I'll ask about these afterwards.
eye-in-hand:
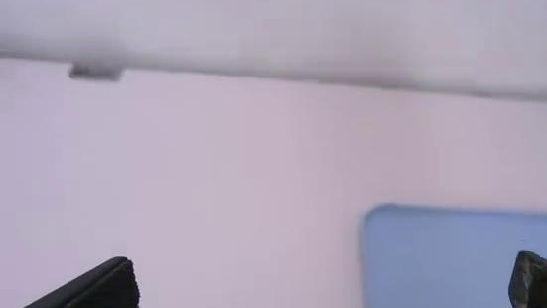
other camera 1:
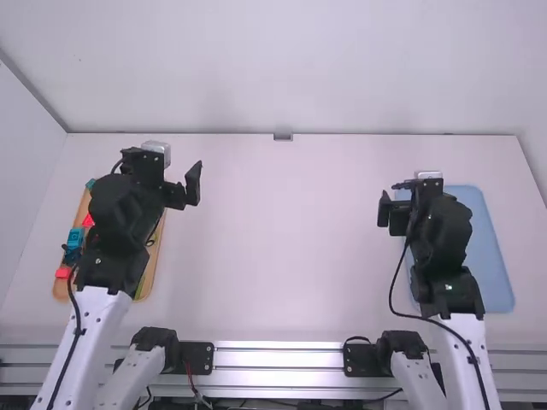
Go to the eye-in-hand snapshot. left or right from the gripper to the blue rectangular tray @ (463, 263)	right
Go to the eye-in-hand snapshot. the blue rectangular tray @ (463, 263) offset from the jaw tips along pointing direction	24.5 cm
